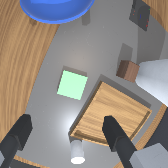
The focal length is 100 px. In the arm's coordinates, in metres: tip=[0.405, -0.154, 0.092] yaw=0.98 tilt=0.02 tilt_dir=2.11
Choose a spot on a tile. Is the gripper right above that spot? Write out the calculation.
Tile: at (72, 84)
Going straight down, the gripper lands at: (67, 90)
Error right in the picture ~ 0.009 m
Error up in the picture ~ 0.012 m
Picture right, in the arm's axes = (cos(yaw), sin(yaw)) = (cos(0.98), sin(0.98)) = (0.557, 0.830)
Picture up, in the arm's axes = (-sin(yaw), cos(yaw)) = (-0.830, 0.557)
Move = error right * picture right + error up * picture up = 0.009 * (0.557, 0.830) + 0.012 * (-0.830, 0.557) = (-0.005, 0.014) m
Target = tip + move = (0.405, -0.154) + (-0.005, 0.014) = (0.400, -0.140) m
Length of the move = sqrt((-0.005)**2 + 0.014**2) = 0.015 m
Lined up (within 0.02 m)? 0.015 < 0.02, so yes
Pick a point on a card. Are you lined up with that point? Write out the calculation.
Card: at (140, 14)
Going straight down, the gripper lands at: (67, 90)
Error right in the picture ~ 0.167 m
Error up in the picture ~ 0.180 m
Picture right, in the arm's axes = (cos(yaw), sin(yaw)) = (cos(0.98), sin(0.98)) = (0.557, 0.830)
Picture up, in the arm's axes = (-sin(yaw), cos(yaw)) = (-0.830, 0.557)
Move = error right * picture right + error up * picture up = 0.167 * (0.557, 0.830) + 0.180 * (-0.830, 0.557) = (-0.056, 0.239) m
Target = tip + move = (0.405, -0.154) + (-0.056, 0.239) = (0.349, 0.085) m
Length of the move = sqrt((-0.056)**2 + 0.239**2) = 0.245 m
Lined up (within 0.02 m)? 0.245 >= 0.02, so no
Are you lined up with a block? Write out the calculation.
Block: at (128, 70)
Going straight down, the gripper lands at: (67, 90)
Error right in the picture ~ 0.104 m
Error up in the picture ~ 0.044 m
Picture right, in the arm's axes = (cos(yaw), sin(yaw)) = (cos(0.98), sin(0.98)) = (0.557, 0.830)
Picture up, in the arm's axes = (-sin(yaw), cos(yaw)) = (-0.830, 0.557)
Move = error right * picture right + error up * picture up = 0.104 * (0.557, 0.830) + 0.044 * (-0.830, 0.557) = (0.021, 0.111) m
Target = tip + move = (0.405, -0.154) + (0.021, 0.111) = (0.426, -0.043) m
Length of the move = sqrt(0.021**2 + 0.111**2) = 0.113 m
Lined up (within 0.02 m)? 0.113 >= 0.02, so no
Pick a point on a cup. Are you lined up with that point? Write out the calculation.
Cup: at (160, 80)
Going straight down, the gripper lands at: (67, 90)
Error right in the picture ~ 0.136 m
Error up in the picture ~ 0.037 m
Picture right, in the arm's axes = (cos(yaw), sin(yaw)) = (cos(0.98), sin(0.98)) = (0.557, 0.830)
Picture up, in the arm's axes = (-sin(yaw), cos(yaw)) = (-0.830, 0.557)
Move = error right * picture right + error up * picture up = 0.136 * (0.557, 0.830) + 0.037 * (-0.830, 0.557) = (0.045, 0.133) m
Target = tip + move = (0.405, -0.154) + (0.045, 0.133) = (0.450, -0.021) m
Length of the move = sqrt(0.045**2 + 0.133**2) = 0.140 m
Lined up (within 0.02 m)? 0.140 >= 0.02, so no
